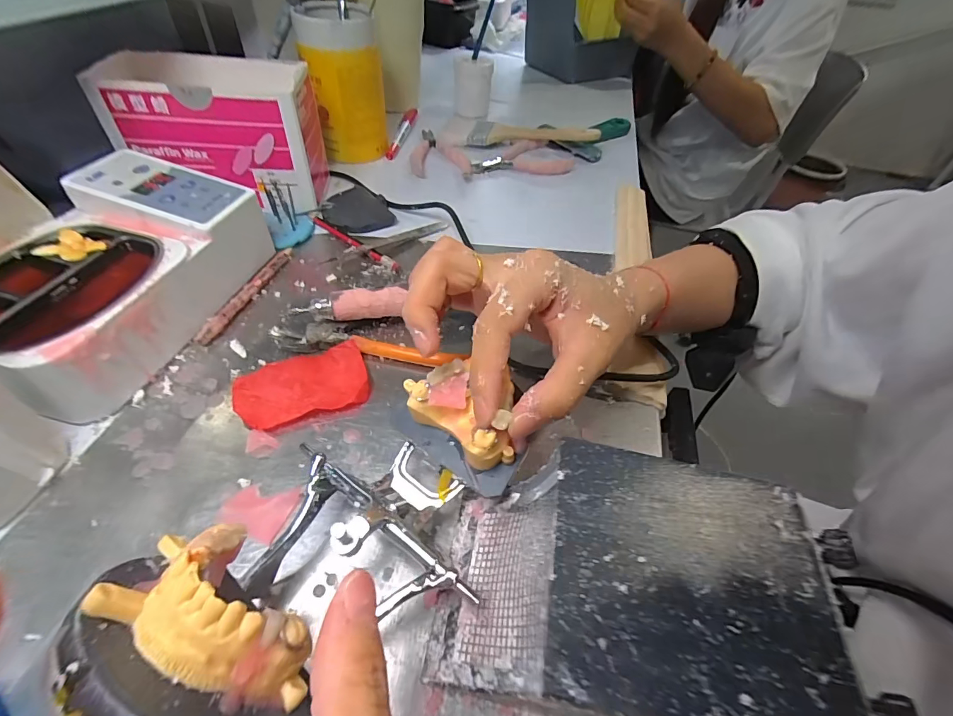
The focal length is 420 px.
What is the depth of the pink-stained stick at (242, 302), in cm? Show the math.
Edge pixels: (197, 343), (291, 249)
Physical size parallel to the image plane ≈ 10.3 cm
Size in the image = √((291 - 197)² + (343 - 249)²) = 133 px
Distance from the camera = focal length × physical size / size in the image = 420 × 10.3 / 133 = 32.5 cm
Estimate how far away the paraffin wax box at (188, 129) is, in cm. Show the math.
Edge pixels: (98, 121), (323, 138)
Physical size parallel to the image plane ≈ 20.9 cm
Size in the image = √((323 - 98)² + (138 - 121)²) = 226 px
Distance from the camera = focal length × physical size / size in the image = 420 × 20.9 / 226 = 38.8 cm
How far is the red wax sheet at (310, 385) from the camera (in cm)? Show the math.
Edge pixels: (232, 409), (368, 369)
Physical size parallel to the image plane ≈ 9.2 cm
Size in the image = √((368 - 232)² + (409 - 369)²) = 142 px
Distance from the camera = focal length × physical size / size in the image = 420 × 9.2 / 142 = 27.2 cm
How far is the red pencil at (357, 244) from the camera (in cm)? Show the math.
Edge pixels: (312, 220), (399, 269)
Physical size parallel to the image plane ≈ 9.0 cm
Size in the image = √((399 - 312)² + (269 - 220)²) = 100 px
Distance from the camera = focal length × physical size / size in the image = 420 × 9.0 / 100 = 37.8 cm
